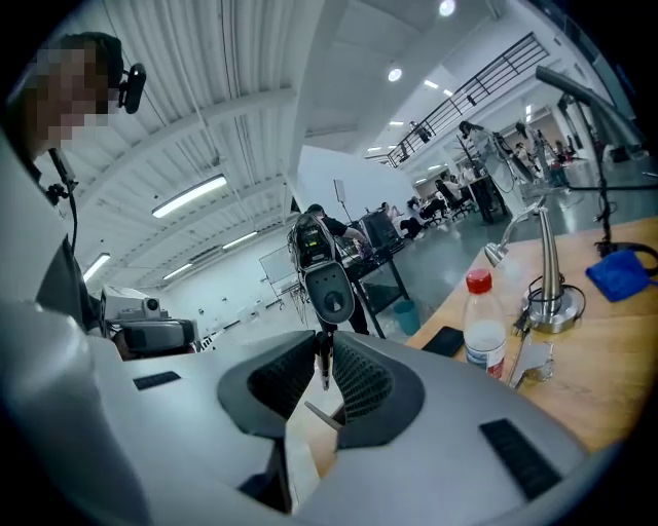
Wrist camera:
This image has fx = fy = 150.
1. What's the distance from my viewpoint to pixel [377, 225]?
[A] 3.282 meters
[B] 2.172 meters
A
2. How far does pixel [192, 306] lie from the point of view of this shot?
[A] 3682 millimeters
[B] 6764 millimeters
A
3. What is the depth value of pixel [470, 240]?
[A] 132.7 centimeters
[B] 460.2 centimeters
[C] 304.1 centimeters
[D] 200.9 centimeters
D
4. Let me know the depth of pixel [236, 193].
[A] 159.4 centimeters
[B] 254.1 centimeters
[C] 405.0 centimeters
B
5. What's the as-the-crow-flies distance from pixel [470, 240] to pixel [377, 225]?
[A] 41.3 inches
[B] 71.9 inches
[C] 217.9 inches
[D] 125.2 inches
B
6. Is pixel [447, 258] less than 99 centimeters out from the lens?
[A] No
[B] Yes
A
